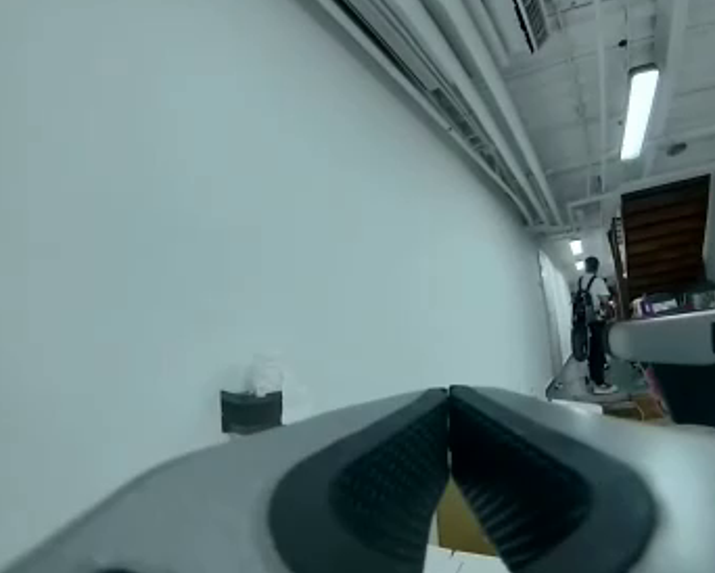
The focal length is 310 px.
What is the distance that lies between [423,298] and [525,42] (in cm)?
163.1

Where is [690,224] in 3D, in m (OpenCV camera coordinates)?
(3.852, -0.605, 2.365)

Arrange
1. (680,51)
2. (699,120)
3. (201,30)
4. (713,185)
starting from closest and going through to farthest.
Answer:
(201,30), (680,51), (699,120), (713,185)

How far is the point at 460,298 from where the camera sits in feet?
5.99

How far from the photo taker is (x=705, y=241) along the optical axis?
2357mm

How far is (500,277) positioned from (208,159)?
7.568 ft

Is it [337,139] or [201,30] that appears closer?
[201,30]

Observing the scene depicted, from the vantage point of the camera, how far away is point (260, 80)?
2.826 feet

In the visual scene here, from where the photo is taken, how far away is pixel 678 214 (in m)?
2.42

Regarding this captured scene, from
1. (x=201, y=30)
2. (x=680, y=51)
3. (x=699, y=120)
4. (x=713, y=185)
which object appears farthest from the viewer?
(x=713, y=185)

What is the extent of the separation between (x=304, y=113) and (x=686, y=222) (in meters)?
4.24

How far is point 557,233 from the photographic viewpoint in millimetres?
3417

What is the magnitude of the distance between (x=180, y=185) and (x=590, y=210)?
408.7 cm

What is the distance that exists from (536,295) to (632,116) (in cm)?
205.2

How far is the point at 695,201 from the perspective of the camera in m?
2.25

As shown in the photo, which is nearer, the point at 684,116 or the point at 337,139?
the point at 337,139

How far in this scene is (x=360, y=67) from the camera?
1.28m

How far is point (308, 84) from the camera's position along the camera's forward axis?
40.18 inches

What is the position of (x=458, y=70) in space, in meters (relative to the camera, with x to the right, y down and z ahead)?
(0.489, -1.130, 1.347)

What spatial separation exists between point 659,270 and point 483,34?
361.1cm

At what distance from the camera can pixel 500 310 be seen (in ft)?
7.65

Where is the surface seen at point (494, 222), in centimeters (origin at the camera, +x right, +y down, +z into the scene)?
(115.5, -53.3, 246.2)

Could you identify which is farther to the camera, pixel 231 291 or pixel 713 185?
pixel 713 185
